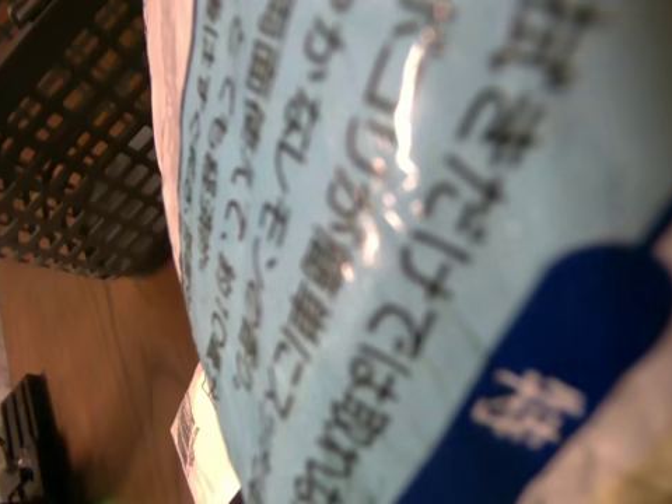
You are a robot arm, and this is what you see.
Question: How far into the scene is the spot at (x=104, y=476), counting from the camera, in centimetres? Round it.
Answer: Measured from the camera, the spot at (x=104, y=476) is 50 cm away.

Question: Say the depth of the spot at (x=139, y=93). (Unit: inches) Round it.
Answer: The z-distance from the camera to the spot at (x=139, y=93) is 16 in.

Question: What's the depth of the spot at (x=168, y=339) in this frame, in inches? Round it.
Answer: From where the picture was taken, the spot at (x=168, y=339) is about 21 in away.

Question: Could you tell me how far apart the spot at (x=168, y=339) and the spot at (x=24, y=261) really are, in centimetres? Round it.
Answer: The distance separating the spot at (x=168, y=339) and the spot at (x=24, y=261) is roughly 17 cm.

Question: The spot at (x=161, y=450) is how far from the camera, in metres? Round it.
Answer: Measured from the camera, the spot at (x=161, y=450) is 0.47 m away.

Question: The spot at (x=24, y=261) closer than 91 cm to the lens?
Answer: yes

